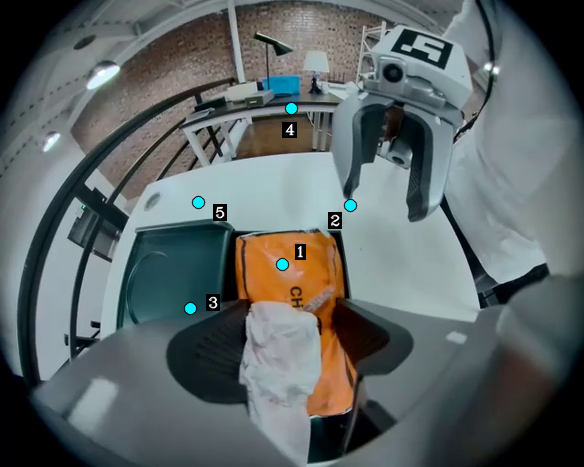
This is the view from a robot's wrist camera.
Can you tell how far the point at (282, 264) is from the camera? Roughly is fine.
Maybe 10 cm.
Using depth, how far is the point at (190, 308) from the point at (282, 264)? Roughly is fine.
roughly 10 cm
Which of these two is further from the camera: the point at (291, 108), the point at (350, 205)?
The point at (291, 108), by depth.
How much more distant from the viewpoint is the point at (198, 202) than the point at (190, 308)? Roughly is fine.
Depth difference is 16 cm.
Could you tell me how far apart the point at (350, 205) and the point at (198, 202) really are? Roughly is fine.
That's roughly 31 cm.
